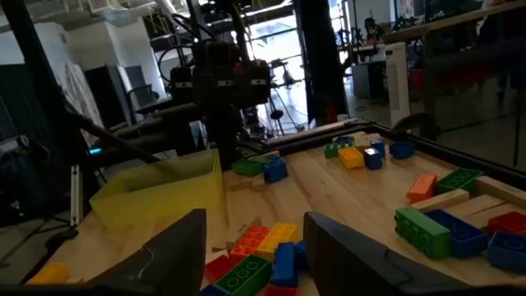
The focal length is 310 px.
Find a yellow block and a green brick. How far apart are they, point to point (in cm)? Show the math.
Yellow block: pixel (284, 232), depth: about 40.4 cm
Green brick: pixel (244, 280), depth: about 33.0 cm
Offset in the image plane: about 6.8 cm
Depth offset = 40.4 - 33.0 = 7.4 cm
Total distance = sqrt(offset in the image plane^2 + depth offset^2) = sqrt(6.8^2 + 7.4^2) = 10.0 cm
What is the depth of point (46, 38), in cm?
419.5
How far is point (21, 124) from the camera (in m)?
3.086
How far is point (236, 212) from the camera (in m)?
0.537
